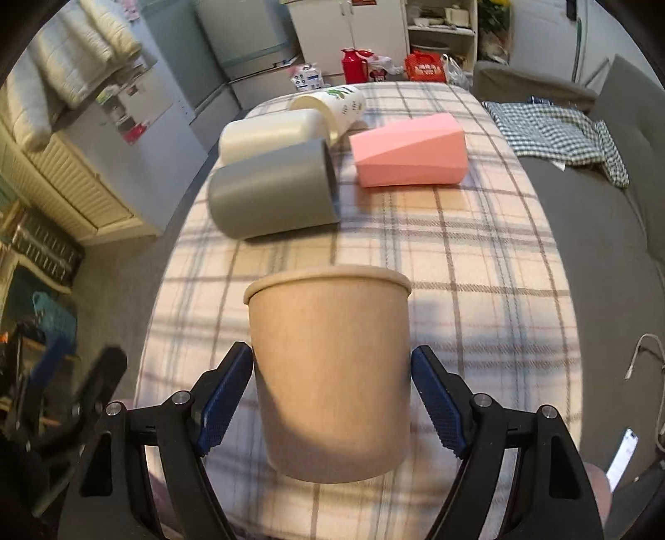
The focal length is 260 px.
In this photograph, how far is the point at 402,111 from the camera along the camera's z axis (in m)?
0.288

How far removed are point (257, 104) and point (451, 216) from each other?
1.946m

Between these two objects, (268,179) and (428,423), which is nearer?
(428,423)

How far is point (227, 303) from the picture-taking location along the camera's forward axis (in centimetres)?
20.5

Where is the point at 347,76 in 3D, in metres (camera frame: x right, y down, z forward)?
(0.082, -1.164, 1.130)

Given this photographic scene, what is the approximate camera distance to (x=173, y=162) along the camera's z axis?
3.462 feet

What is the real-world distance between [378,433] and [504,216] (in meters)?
0.208

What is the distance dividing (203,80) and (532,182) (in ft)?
6.041

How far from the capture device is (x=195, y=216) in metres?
0.266

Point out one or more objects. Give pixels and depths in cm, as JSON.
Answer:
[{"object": "grey cup", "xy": [270, 195], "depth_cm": 17.5}, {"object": "plaid cloth", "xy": [478, 258], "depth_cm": 17.8}, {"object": "pink faceted cup", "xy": [409, 152], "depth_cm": 18.2}]

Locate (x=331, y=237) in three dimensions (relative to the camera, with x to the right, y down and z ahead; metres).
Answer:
(-0.002, -0.035, 0.213)

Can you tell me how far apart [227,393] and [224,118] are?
1.926m

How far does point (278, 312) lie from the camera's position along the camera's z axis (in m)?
0.097

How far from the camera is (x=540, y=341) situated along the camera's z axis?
0.454ft

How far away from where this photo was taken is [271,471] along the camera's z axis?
13.8 centimetres

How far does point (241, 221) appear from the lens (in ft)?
0.628

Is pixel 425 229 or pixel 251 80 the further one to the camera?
pixel 251 80
